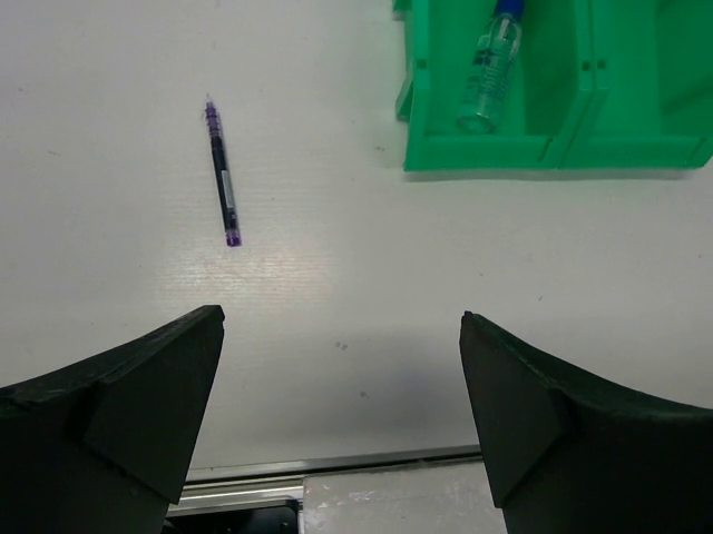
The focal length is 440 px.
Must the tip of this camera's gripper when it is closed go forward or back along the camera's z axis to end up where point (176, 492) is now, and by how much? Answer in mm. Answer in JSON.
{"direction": "back", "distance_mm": 34}

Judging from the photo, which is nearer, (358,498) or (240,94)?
(358,498)

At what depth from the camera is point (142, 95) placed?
13.50 inches

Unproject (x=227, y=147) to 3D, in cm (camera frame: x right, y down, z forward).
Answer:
(-10.2, -9.8, 34.4)

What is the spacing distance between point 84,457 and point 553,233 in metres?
0.357

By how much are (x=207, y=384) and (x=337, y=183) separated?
0.238m

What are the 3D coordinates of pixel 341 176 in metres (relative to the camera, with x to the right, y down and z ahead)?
(-0.012, -0.075, 0.349)

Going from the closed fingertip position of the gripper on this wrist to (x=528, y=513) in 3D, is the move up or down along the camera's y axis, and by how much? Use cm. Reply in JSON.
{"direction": "down", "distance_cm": 3.3}

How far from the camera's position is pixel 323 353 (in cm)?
33.6

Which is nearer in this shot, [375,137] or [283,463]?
[283,463]

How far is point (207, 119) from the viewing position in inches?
13.44

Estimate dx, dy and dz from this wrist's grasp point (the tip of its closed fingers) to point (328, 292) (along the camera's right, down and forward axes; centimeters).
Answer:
(-1.6, 0.0, 19.0)

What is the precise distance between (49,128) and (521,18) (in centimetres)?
38.5

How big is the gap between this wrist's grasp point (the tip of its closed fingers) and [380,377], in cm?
20.0

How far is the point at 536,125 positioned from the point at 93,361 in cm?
34.7

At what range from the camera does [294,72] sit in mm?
354

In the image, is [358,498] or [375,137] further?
[375,137]

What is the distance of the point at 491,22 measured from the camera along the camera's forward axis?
349 mm

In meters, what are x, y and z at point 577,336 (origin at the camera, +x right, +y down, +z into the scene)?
(0.179, 0.053, 0.352)

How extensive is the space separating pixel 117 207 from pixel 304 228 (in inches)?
5.67

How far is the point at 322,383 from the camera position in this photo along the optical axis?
33.4cm

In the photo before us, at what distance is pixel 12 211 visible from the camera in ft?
1.073

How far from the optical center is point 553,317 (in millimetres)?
352

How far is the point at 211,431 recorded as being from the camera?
324 mm
